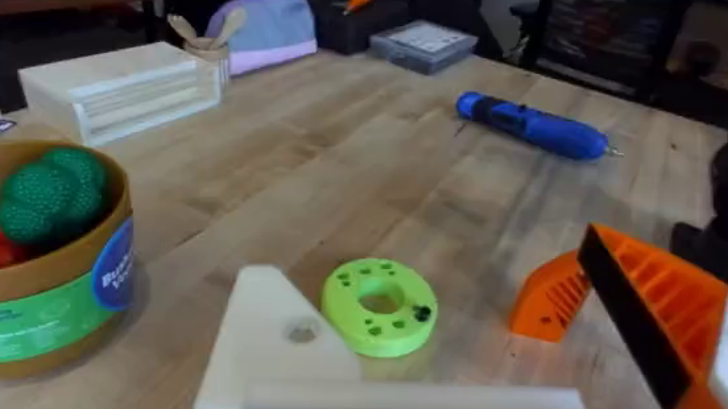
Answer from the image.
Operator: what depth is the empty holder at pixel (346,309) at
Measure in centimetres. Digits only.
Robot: 35.9
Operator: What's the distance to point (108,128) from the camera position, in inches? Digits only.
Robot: 21.6
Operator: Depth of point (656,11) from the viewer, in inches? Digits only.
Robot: 58.1
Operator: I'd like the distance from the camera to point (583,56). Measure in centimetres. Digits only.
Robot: 162.5
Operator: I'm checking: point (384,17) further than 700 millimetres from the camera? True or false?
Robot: True.
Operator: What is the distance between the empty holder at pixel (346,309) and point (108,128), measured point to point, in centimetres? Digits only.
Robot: 37.3
